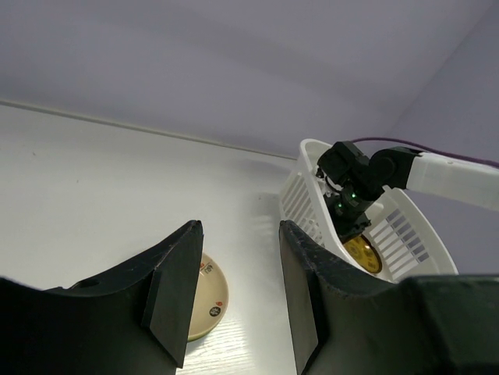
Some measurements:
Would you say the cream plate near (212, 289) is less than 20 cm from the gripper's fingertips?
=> No.
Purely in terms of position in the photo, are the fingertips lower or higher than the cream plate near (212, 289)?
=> Higher.
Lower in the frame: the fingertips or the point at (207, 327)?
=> The point at (207, 327).
